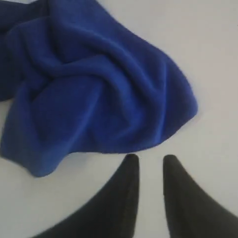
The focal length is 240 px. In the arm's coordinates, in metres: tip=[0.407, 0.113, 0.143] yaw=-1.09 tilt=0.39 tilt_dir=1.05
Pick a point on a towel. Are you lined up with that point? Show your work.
Towel: at (100, 94)
Where the gripper would land: (175, 139)
Error right in the picture ≈ -0.077 m
Error up in the picture ≈ 0.042 m
Picture right, in the arm's axes = (cos(yaw), sin(yaw)) = (cos(-1.09), sin(-1.09)) = (0.462, -0.887)
Picture up, in the arm's axes = (-sin(yaw), cos(yaw)) = (0.887, 0.462)
Move = error right × picture right + error up × picture up = -0.077 × (0.462, -0.887) + 0.042 × (0.887, 0.462) = (0.002, 0.088) m
Target = tip + move = (0.407, 0.113) + (0.002, 0.088) = (0.409, 0.201) m
Distance to move = √(0.002² + 0.088²) = 0.088 m
Lined up (within 0.02 m)? 0.088 ≥ 0.02, so no
